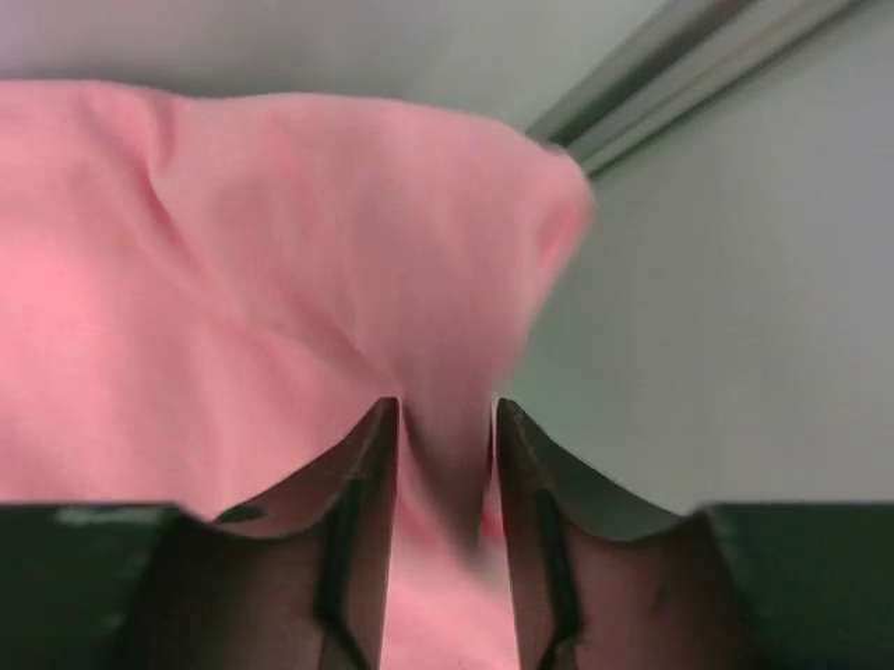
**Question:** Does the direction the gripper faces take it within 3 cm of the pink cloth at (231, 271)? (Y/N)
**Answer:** N

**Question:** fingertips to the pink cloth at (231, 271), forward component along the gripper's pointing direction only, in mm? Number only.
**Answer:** 32

